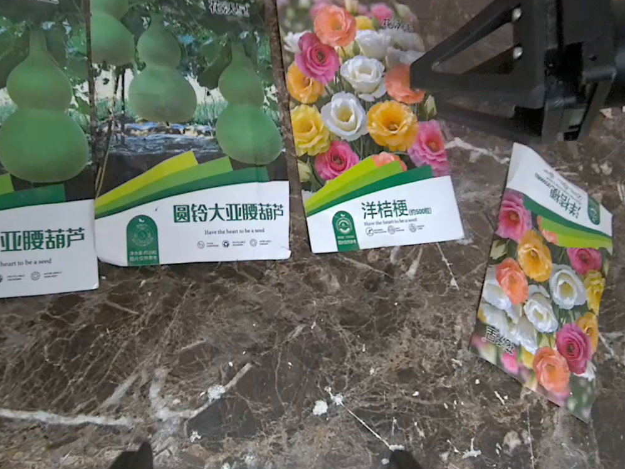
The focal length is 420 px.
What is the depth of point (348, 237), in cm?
27.4
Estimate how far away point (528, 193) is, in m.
0.34
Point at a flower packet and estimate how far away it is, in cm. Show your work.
Position in the image: (550, 250)
Endpoints: (528, 388), (572, 183)
Size in pixels = √((572 - 528)² + (388 - 183)²) = 210 px
Physical size ≈ 16.9 cm
Depth = focal length · physical size / size in pixels = 420 · 16.9 / 210 = 33.8 cm
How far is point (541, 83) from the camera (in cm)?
22.2
